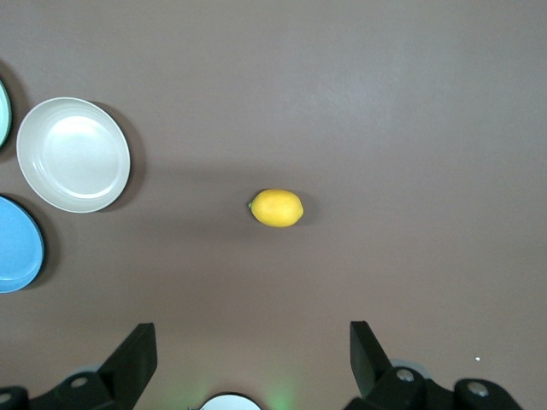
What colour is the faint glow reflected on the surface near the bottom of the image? Pale green.
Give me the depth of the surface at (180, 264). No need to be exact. ~63 centimeters
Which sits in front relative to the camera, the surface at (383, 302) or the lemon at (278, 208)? The lemon at (278, 208)
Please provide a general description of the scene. A plain greyish-brown surface is viewed from above, with a yellow lemon near the centre. A white round dish lies to the left, with a blue round object and a pale turquoise one partly cut off at the left edge. Two dark gripper fingers extend into view from the bottom, with part of a white rounded object visible between them.
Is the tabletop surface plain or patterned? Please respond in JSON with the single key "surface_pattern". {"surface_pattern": "plain"}
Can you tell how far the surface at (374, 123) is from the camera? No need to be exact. ~55 centimeters
